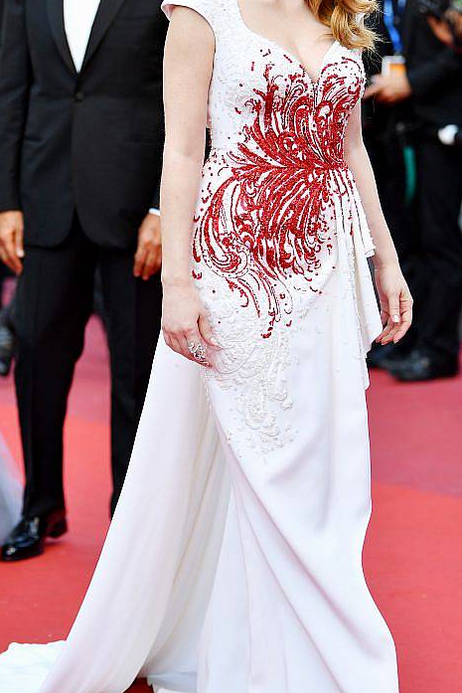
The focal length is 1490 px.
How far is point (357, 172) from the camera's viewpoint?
3191mm

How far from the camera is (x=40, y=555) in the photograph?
446 cm

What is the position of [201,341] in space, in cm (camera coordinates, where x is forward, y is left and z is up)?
(296, 6, 1)

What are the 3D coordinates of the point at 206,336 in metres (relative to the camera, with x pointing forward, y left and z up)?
(2.98, 0.05, 0.02)

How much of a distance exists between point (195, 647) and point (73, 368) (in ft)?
4.17

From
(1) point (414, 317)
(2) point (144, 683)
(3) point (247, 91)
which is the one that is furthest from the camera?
(1) point (414, 317)

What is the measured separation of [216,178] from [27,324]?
1481 millimetres

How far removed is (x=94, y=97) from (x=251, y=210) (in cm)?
128

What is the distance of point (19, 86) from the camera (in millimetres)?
4264

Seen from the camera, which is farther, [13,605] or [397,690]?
[13,605]

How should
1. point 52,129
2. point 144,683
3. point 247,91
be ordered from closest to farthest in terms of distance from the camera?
point 247,91 → point 144,683 → point 52,129

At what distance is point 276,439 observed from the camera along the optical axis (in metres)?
2.98

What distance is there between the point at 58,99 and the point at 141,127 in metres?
0.28

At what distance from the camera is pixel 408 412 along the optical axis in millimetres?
6358

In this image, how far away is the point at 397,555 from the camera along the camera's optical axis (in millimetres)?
4456

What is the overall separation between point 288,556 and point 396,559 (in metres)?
1.51

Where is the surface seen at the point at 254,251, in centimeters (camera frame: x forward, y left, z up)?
(298, -5, 19)

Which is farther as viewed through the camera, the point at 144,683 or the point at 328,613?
the point at 144,683

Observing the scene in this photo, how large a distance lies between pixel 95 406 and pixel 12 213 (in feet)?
7.34

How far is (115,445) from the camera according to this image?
170 inches

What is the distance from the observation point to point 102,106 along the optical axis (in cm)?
410

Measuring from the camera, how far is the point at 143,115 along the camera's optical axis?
4101mm
